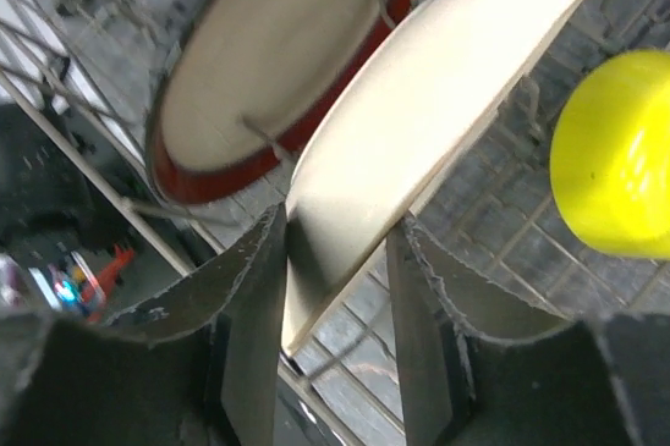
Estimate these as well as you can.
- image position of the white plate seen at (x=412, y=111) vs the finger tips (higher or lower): Higher
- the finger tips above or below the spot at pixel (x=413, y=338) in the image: Above
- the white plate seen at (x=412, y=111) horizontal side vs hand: Right
